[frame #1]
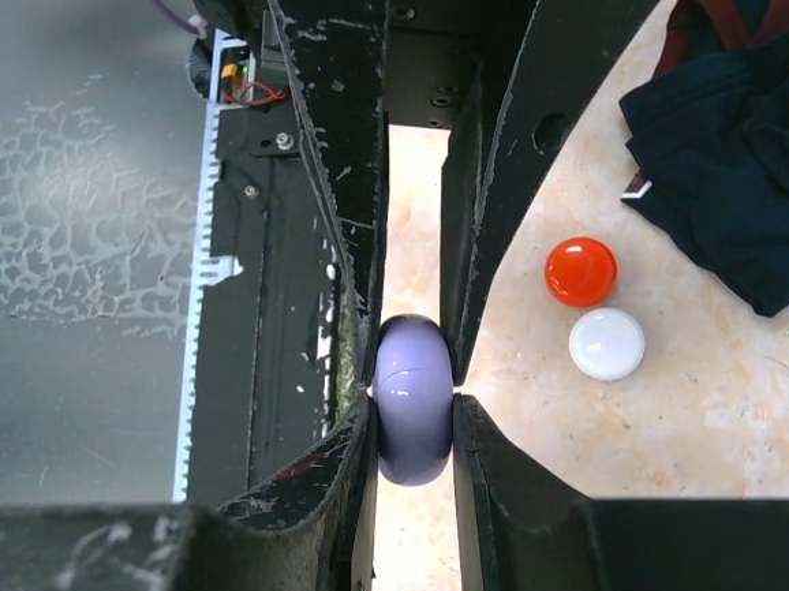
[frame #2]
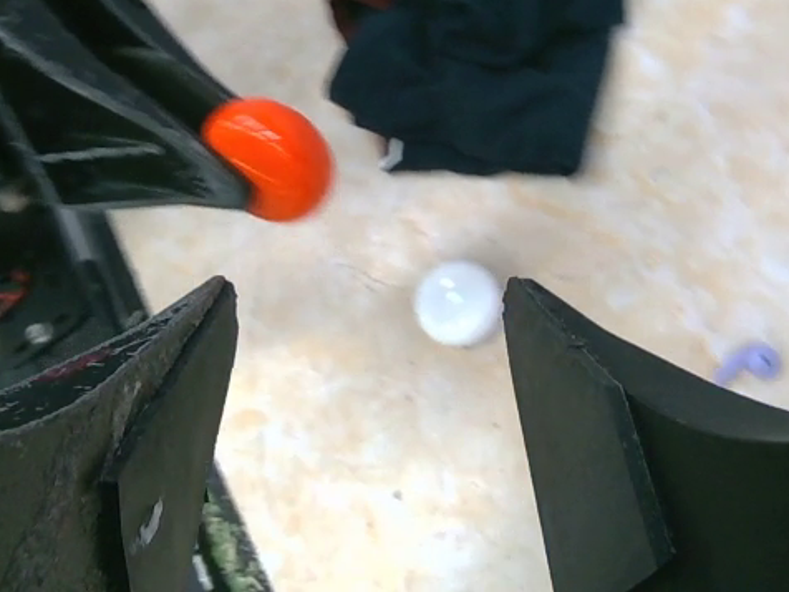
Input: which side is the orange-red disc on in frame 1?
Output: right
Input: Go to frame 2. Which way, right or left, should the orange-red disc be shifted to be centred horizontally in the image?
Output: right
